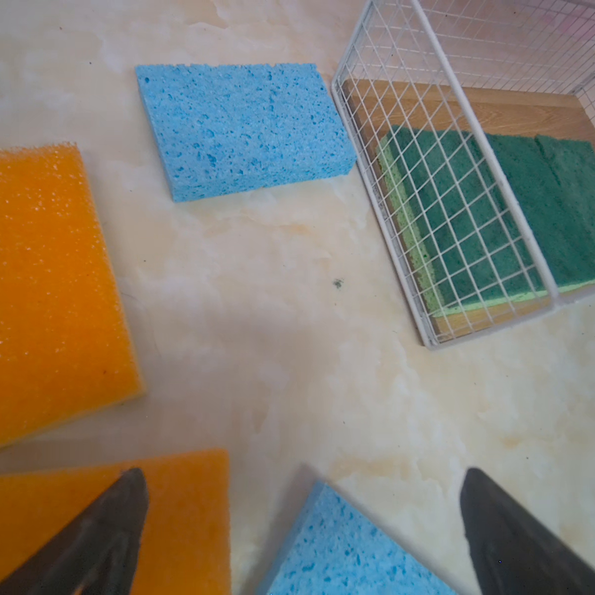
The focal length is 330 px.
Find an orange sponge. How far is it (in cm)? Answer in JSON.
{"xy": [20, 354], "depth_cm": 12.6}
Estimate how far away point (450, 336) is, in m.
0.197
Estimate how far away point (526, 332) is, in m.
0.241
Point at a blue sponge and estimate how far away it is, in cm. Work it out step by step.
Pixel: (248, 129)
Edge pixels: (237, 65), (258, 188)
Apparent size = √((258 - 237)² + (188 - 65)²) = 125 px
True size ≈ 7.8 cm
Distance from the camera = focal length × true size / apparent size = 330 × 7.8 / 125 = 20.6 cm
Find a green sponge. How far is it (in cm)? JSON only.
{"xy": [592, 249], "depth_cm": 24.1}
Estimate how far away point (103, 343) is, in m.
0.136
